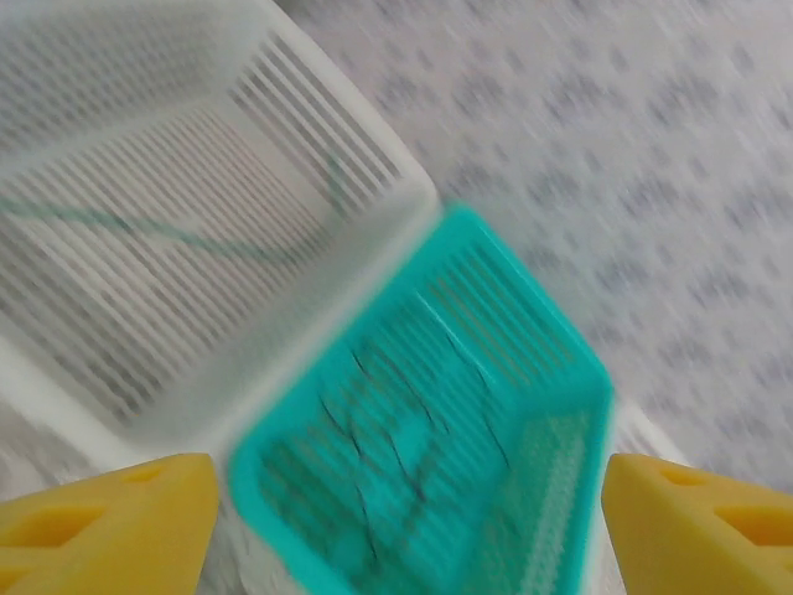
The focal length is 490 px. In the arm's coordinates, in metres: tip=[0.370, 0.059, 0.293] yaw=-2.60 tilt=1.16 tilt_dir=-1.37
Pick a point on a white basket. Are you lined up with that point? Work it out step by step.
White basket: at (285, 112)
Going straight down, the gripper lands at: (113, 573)
Offset right in the picture ≈ 0.021 m
Offset up in the picture ≈ 0.383 m
Picture right, in the arm's axes = (cos(yaw), sin(yaw)) = (cos(-2.60), sin(-2.60)) = (-0.857, -0.516)
Picture up, in the arm's axes = (-sin(yaw), cos(yaw)) = (0.516, -0.857)
Move = offset right × picture right + offset up × picture up = 0.021 × (-0.857, -0.516) + 0.383 × (0.516, -0.857) = (0.180, -0.339) m
Goal = tip + move = (0.370, 0.059) + (0.180, -0.339) = (0.550, -0.280) m
Length of the move = √(0.180² + (-0.339)²) = 0.384 m
Lined up (within 0.02 m)? 0.384 ≥ 0.02, so no
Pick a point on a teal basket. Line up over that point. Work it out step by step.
Teal basket: at (533, 304)
Going straight down, the gripper lands at: (113, 573)
Offset right in the picture ≈ 0.299 m
Offset up in the picture ≈ 0.254 m
Picture right, in the arm's axes = (cos(yaw), sin(yaw)) = (cos(-2.60), sin(-2.60)) = (-0.857, -0.516)
Picture up, in the arm's axes = (-sin(yaw), cos(yaw)) = (0.516, -0.857)
Move = offset right × picture right + offset up × picture up = 0.299 × (-0.857, -0.516) + 0.254 × (0.516, -0.857) = (-0.125, -0.372) m
Goal = tip + move = (0.370, 0.059) + (-0.125, -0.372) = (0.245, -0.313) m
Length of the move = √((-0.125)² + (-0.372)²) = 0.392 m
Already lined up (within 0.02 m)? 0.392 ≥ 0.02, so no
